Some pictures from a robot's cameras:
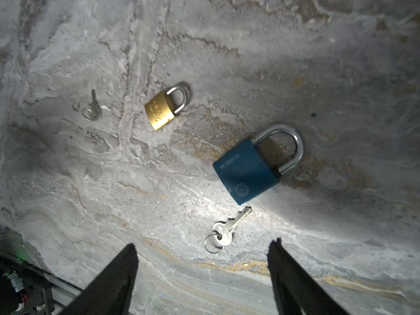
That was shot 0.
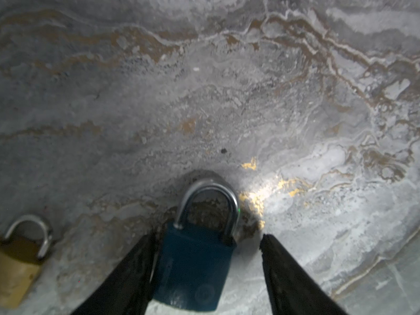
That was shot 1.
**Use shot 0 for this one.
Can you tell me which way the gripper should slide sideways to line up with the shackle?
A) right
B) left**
A

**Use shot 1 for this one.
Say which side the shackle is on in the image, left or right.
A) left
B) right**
A

